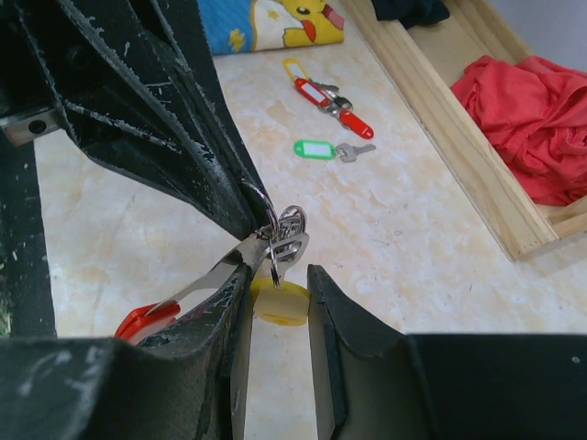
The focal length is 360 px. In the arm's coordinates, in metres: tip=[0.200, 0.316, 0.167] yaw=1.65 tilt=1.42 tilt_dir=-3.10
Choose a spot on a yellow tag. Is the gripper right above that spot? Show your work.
Yellow tag: at (284, 306)
Spot straight below the gripper: (284, 271)
Gap right in the picture ≈ -0.004 m
Gap up in the picture ≈ -0.020 m
Picture right, in the arm's axes = (cos(yaw), sin(yaw)) = (cos(1.65), sin(1.65)) = (-0.079, 0.997)
Picture up, in the arm's axes = (-sin(yaw), cos(yaw)) = (-0.997, -0.079)
Move = gap right × picture right + gap up × picture up = -0.004 × (-0.079, 0.997) + (-0.020) × (-0.997, -0.079) = (0.020, -0.002) m
New position = tip + move = (0.200, 0.316) + (0.020, -0.002) = (0.220, 0.314) m
Length of the move = √(0.020² + (-0.002)²) = 0.02010 m
Lined up (within 0.02 m)? 0.02010 ≥ 0.02, so no
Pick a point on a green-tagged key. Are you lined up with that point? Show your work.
Green-tagged key: at (306, 148)
Spot straight below the gripper: (284, 271)
Gap right in the picture ≈ 0.061 m
Gap up in the picture ≈ 0.212 m
Picture right, in the arm's axes = (cos(yaw), sin(yaw)) = (cos(1.65), sin(1.65)) = (-0.079, 0.997)
Picture up, in the arm's axes = (-sin(yaw), cos(yaw)) = (-0.997, -0.079)
Move = gap right × picture right + gap up × picture up = 0.061 × (-0.079, 0.997) + 0.212 × (-0.997, -0.079) = (-0.216, 0.044) m
New position = tip + move = (0.200, 0.316) + (-0.216, 0.044) = (-0.016, 0.360) m
Length of the move = √((-0.216)² + 0.044²) = 0.220 m
Lined up (within 0.02 m)? 0.220 ≥ 0.02, so no
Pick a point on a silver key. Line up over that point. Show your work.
Silver key: at (347, 151)
Spot straight below the gripper: (284, 271)
Gap right in the picture ≈ 0.109 m
Gap up in the picture ≈ 0.220 m
Picture right, in the arm's axes = (cos(yaw), sin(yaw)) = (cos(1.65), sin(1.65)) = (-0.079, 0.997)
Picture up, in the arm's axes = (-sin(yaw), cos(yaw)) = (-0.997, -0.079)
Move = gap right × picture right + gap up × picture up = 0.109 × (-0.079, 0.997) + 0.220 × (-0.997, -0.079) = (-0.228, 0.091) m
New position = tip + move = (0.200, 0.316) + (-0.228, 0.091) = (-0.028, 0.407) m
Length of the move = √((-0.228)² + 0.091²) = 0.245 m
Lined up before the move (within 0.02 m)? 0.245 ≥ 0.02, so no
